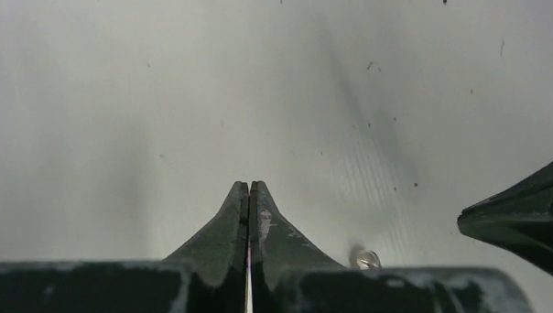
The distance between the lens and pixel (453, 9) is 33.6 centimetres.
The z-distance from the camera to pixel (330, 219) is 26.7 centimetres.
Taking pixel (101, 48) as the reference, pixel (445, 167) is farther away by 7.3 centimetres.
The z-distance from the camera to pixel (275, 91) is 26.9 centimetres.
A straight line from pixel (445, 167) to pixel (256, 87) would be 15.7 centimetres long.
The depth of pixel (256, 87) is 26.5 centimetres.
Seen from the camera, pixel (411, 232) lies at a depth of 28.7 centimetres.
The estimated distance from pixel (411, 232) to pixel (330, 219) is 6.4 centimetres.
